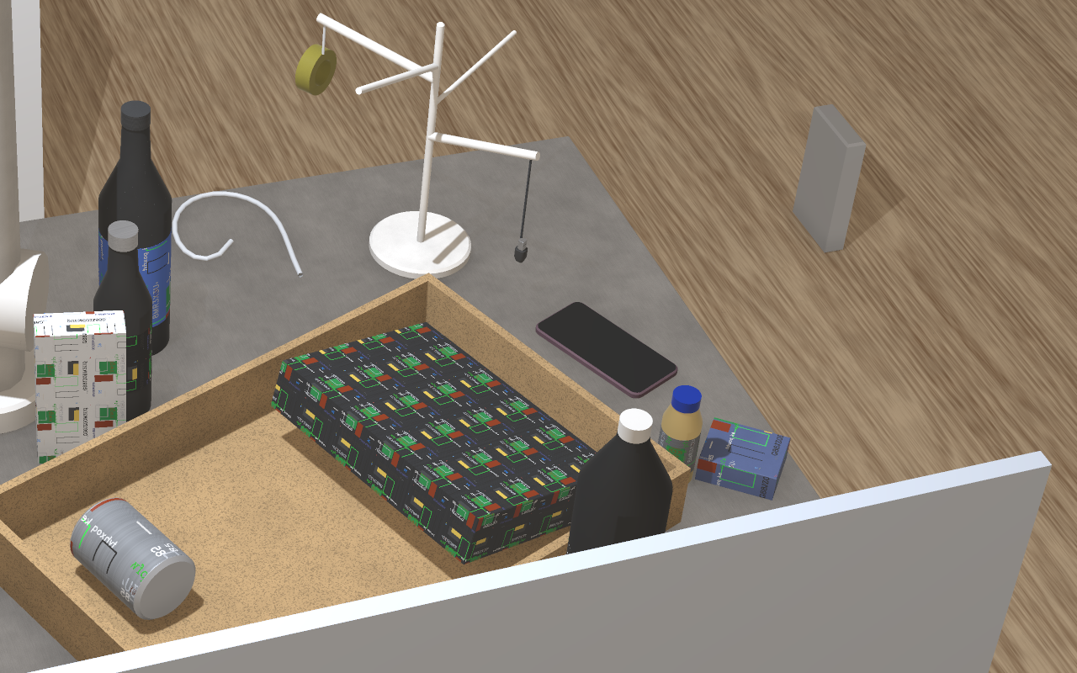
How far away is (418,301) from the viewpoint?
112.51 inches

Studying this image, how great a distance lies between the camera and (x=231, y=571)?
2.576 meters

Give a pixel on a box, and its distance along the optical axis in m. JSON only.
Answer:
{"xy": [742, 458], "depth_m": 2.742}

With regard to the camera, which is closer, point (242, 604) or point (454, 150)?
point (242, 604)

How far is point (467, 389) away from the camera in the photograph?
272.5 cm

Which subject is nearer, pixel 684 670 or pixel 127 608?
pixel 684 670

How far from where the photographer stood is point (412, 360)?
274.5 centimetres

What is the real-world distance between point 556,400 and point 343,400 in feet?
0.815

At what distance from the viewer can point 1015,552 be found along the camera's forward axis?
2403mm

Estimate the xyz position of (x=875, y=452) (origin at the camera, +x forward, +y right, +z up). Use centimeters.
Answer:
(409.6, 53.0, -18.2)

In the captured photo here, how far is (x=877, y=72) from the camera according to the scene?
4948mm

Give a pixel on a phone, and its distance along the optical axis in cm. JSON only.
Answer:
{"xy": [607, 350], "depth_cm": 289.5}

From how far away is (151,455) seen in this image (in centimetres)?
266.3

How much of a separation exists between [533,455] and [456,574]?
146 millimetres

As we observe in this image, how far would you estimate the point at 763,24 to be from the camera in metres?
5.039

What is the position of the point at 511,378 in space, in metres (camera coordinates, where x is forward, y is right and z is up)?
(2.807, -0.029, -0.045)

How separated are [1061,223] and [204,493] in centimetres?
237.1

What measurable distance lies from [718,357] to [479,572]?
0.456 m
